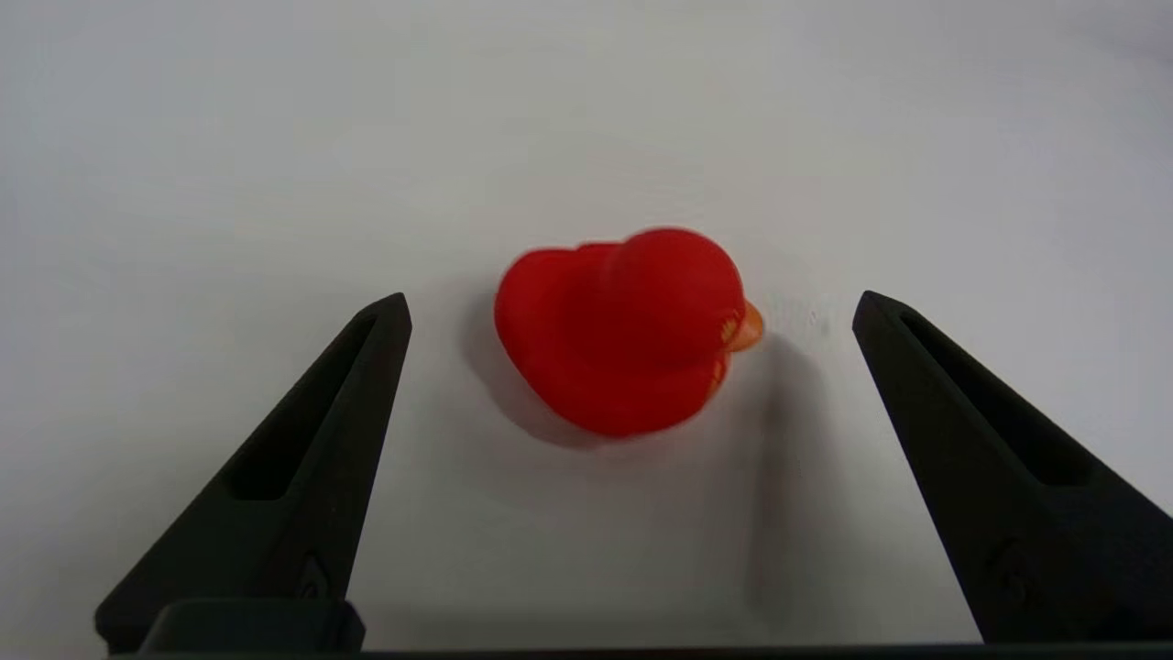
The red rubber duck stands 0.040 meters high.
